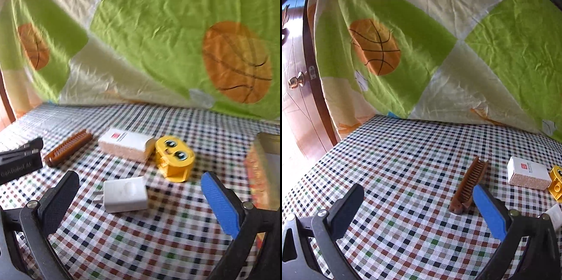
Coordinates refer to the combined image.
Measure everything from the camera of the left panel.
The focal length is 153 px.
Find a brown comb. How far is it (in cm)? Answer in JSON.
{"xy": [68, 149], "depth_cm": 23.4}
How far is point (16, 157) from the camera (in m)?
0.110
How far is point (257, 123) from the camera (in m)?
0.282
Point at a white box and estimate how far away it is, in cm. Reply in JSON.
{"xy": [125, 144], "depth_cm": 21.6}
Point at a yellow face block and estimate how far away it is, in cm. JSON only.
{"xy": [174, 156], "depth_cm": 18.4}
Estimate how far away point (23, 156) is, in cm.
11.3
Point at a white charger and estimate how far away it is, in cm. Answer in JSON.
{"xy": [125, 193], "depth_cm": 15.3}
